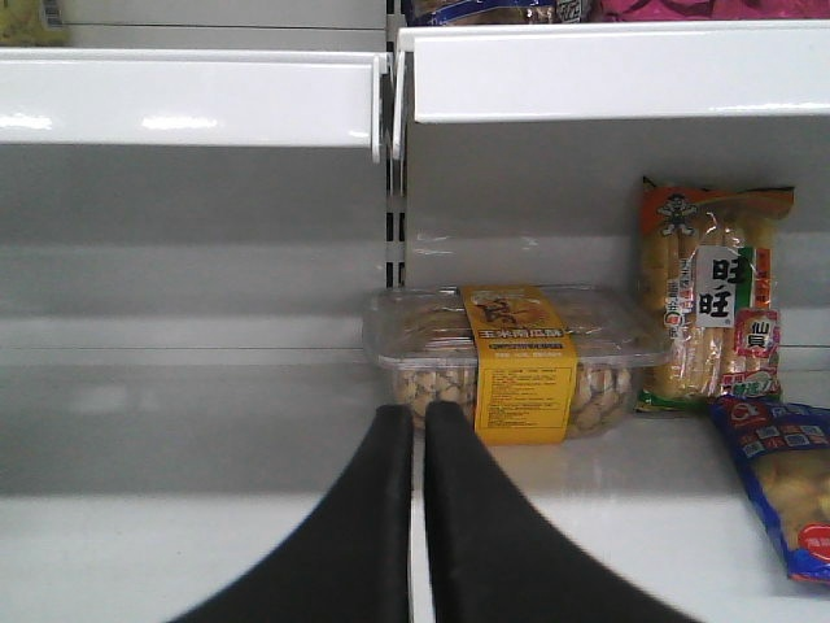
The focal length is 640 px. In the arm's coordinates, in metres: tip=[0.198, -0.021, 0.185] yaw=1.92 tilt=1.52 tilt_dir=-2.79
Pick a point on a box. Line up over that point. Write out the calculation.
Box: at (416, 330)
Going straight down, the gripper lands: below the picture
Offset right in the picture: about 0.006 m
Offset up in the picture: about 0.359 m
Picture right, in the arm's axes = (cos(yaw), sin(yaw)) = (cos(1.92), sin(1.92)) = (-0.342, 0.940)
Picture up, in the arm's axes = (-sin(yaw), cos(yaw)) = (-0.940, -0.342)
Move = offset right * picture right + offset up * picture up = 0.006 * (-0.342, 0.940) + 0.359 * (-0.940, -0.342) = (-0.340, -0.117) m
Target = tip + move = (0.198, -0.021) + (-0.340, -0.117) = (-0.142, -0.138) m
Distance to move = sqrt((-0.340)^2 + (-0.117)^2) = 0.360 m
Lined up to begin with (within 0.02 m)? 0.360 >= 0.02, so no
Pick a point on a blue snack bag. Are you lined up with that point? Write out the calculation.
Blue snack bag: at (776, 440)
Going straight down, the gripper lands: below the picture
Offset right in the picture: about 0.262 m
Offset up in the picture: about 0.278 m
Picture right, in the arm's axes = (cos(yaw), sin(yaw)) = (cos(1.92), sin(1.92)) = (-0.342, 0.940)
Picture up, in the arm's axes = (-sin(yaw), cos(yaw)) = (-0.940, -0.342)
Move = offset right * picture right + offset up * picture up = 0.262 * (-0.342, 0.940) + 0.278 * (-0.940, -0.342) = (-0.351, 0.151) m
Target = tip + move = (0.198, -0.021) + (-0.351, 0.151) = (-0.153, 0.130) m
Distance to move = sqrt((-0.351)^2 + 0.151^2) = 0.382 m
Lined up (within 0.02 m)? 0.382 >= 0.02, so no
